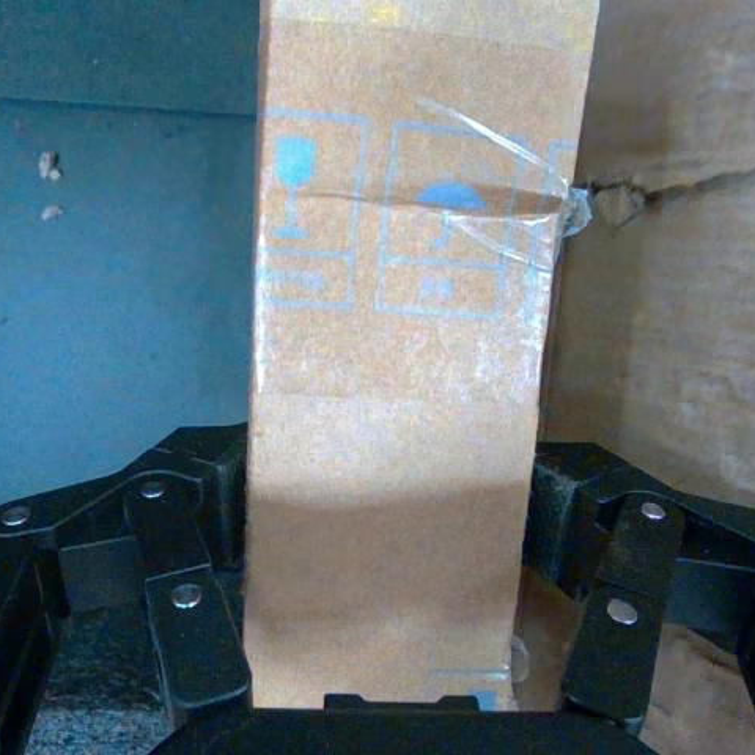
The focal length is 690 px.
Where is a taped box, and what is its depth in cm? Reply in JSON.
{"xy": [422, 93], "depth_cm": 11.4}
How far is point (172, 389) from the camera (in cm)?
25.6
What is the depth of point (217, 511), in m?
0.121
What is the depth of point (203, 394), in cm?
25.7
